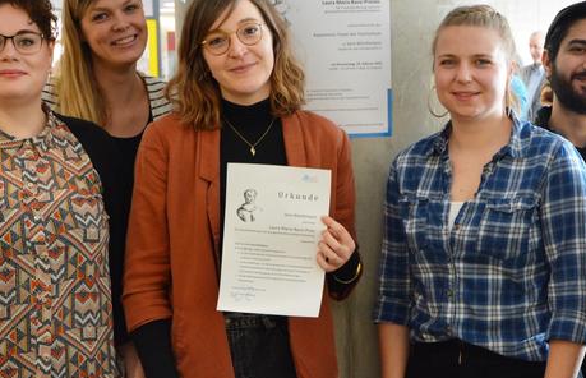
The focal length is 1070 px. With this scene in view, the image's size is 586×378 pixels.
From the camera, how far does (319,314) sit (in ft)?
8.14

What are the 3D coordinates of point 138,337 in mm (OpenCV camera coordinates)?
(-344, 332, 2407)

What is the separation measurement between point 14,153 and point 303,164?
2.06 ft

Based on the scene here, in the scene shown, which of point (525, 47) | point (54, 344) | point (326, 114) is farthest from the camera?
point (525, 47)

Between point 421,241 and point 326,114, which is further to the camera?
point 326,114

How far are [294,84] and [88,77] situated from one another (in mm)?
851

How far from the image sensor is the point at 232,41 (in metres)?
2.41

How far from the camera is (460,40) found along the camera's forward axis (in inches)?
98.0

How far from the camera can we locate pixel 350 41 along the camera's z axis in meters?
2.92

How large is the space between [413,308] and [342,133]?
46 centimetres

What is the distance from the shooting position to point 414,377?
2518mm

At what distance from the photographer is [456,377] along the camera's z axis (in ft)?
7.96

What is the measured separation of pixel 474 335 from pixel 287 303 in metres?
0.43

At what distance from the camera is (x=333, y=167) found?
8.24 feet

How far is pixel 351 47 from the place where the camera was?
115 inches

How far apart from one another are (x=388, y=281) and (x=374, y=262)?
34cm

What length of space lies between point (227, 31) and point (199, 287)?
0.58 metres

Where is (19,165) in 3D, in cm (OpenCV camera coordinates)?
(-58, -5, 235)

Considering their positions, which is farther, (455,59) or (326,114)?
(326,114)

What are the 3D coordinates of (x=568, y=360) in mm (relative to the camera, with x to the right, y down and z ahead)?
(619, 386, 2351)

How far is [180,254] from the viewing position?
7.92 feet

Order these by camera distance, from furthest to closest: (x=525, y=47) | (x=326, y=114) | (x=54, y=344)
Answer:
(x=525, y=47), (x=326, y=114), (x=54, y=344)

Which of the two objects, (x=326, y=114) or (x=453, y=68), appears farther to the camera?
(x=326, y=114)
